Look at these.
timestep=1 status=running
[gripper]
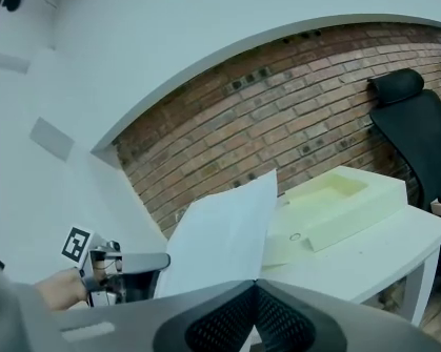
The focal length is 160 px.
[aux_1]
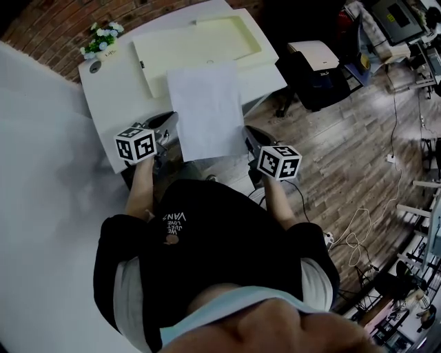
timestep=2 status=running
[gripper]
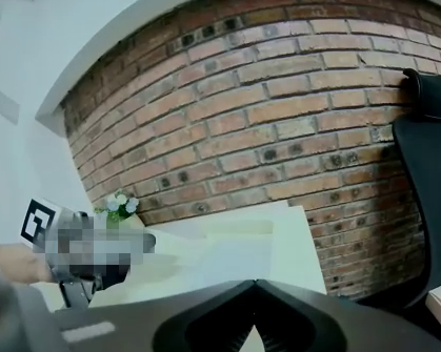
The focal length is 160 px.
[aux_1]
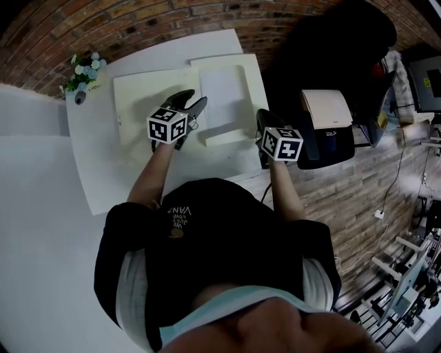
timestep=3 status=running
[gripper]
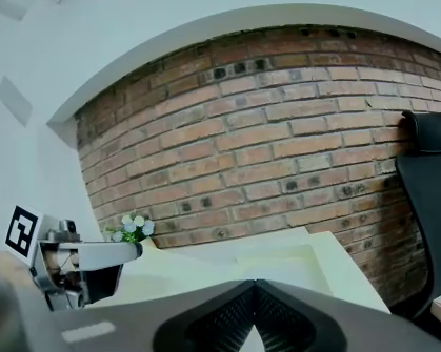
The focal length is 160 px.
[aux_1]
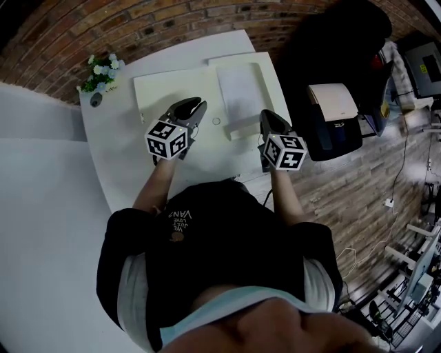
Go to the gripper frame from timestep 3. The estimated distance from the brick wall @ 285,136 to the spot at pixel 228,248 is 40 cm.
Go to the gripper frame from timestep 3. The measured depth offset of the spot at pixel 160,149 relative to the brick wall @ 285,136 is 11 cm.
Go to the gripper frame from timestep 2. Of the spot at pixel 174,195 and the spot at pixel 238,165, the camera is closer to the spot at pixel 238,165.
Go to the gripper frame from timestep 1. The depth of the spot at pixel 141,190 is 87 cm.
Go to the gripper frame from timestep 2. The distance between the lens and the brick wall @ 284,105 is 41 cm.
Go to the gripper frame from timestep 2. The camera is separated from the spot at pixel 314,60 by 35 cm.
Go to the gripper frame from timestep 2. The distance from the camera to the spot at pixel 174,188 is 57 cm.
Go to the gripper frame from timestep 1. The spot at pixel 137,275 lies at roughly 23 cm from the camera.
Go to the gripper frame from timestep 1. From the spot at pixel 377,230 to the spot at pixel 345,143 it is 59 cm.
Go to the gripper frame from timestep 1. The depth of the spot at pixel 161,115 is 80 cm.
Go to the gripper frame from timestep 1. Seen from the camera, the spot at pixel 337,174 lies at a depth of 43 cm.
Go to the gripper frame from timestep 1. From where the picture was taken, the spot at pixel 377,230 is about 20 cm away.
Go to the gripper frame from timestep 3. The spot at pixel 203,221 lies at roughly 55 cm from the camera.
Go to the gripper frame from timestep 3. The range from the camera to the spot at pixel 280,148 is 47 cm.
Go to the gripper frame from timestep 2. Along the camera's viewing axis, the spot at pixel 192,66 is 45 cm out.
